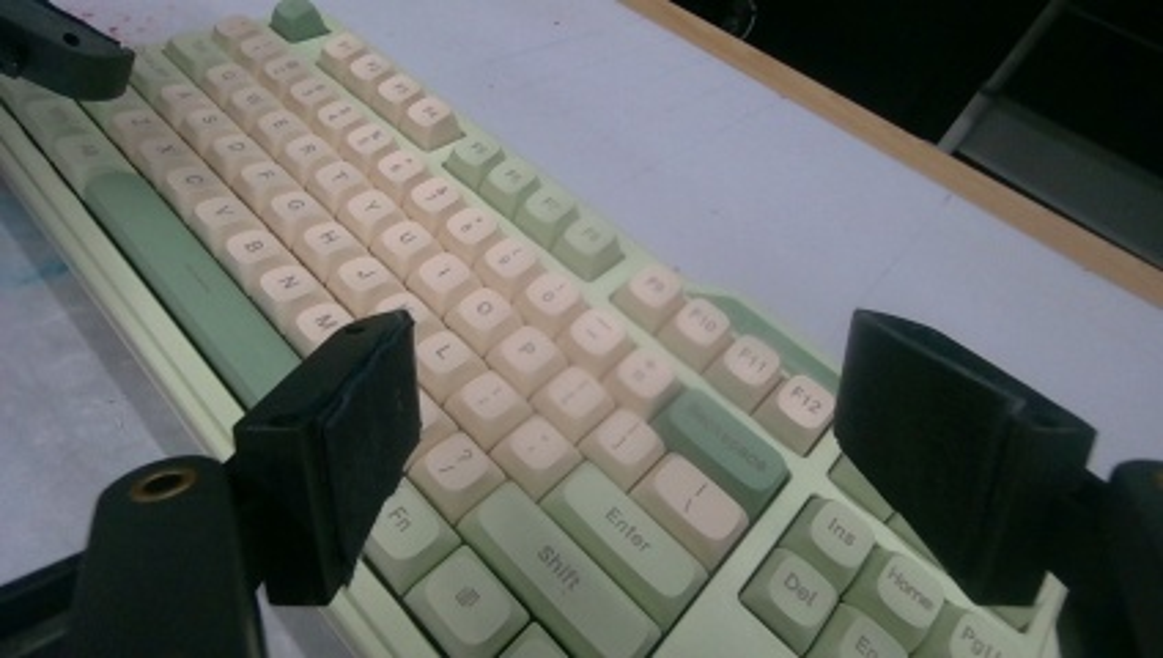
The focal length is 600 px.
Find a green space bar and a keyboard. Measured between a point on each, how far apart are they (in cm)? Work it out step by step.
Green space bar: pixel (245, 349), depth ≈ 15.7 cm
Keyboard: pixel (634, 514), depth ≈ 14.6 cm
Gap in the image plane ≈ 10.9 cm
Depth gap = 15.7 - 14.6 = 1.1 cm
Straight-line distance = √(gap in the image plane² + depth gap²) = √(10.9² + 1.1²) = 11.0 cm
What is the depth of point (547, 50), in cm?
36.7
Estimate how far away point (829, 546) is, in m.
0.147
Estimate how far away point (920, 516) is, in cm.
8.2
